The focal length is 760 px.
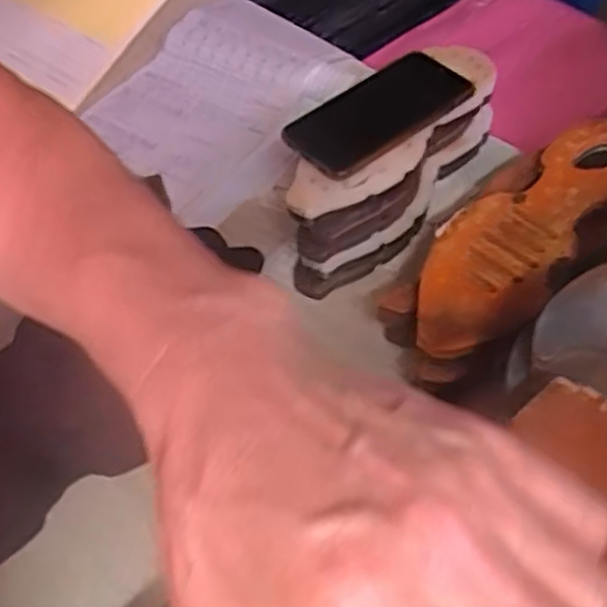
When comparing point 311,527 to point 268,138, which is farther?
point 268,138

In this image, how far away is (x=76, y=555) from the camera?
1.834 feet

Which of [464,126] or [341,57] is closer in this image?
[464,126]

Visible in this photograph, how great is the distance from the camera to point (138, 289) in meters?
0.236

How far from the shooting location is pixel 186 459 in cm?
20.0

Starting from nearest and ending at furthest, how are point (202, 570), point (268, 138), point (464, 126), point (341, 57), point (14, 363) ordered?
point (202, 570) → point (14, 363) → point (464, 126) → point (268, 138) → point (341, 57)

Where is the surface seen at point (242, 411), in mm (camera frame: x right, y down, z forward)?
(-16, 28, 202)

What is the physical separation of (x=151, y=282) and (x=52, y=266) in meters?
0.048

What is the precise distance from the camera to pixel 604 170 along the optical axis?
0.643 meters

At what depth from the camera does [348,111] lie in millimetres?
657

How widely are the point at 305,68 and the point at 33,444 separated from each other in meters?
0.514

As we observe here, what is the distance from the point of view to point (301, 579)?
6.68 inches

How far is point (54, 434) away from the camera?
0.557 m

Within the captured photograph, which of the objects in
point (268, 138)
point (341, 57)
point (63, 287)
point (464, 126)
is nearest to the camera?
point (63, 287)

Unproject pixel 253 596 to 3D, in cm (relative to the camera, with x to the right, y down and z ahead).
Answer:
(-1.2, 6.9, 18.1)

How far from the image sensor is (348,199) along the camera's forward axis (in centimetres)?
60.8

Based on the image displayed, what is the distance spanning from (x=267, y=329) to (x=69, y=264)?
0.253 ft

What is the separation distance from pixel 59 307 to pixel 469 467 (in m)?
0.152

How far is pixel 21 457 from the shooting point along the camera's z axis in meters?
0.546

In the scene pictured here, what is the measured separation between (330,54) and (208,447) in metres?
0.773

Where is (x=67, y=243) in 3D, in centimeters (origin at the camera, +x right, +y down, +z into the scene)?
(-7.9, -2.0, 25.7)

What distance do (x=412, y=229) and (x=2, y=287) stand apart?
1.552 ft
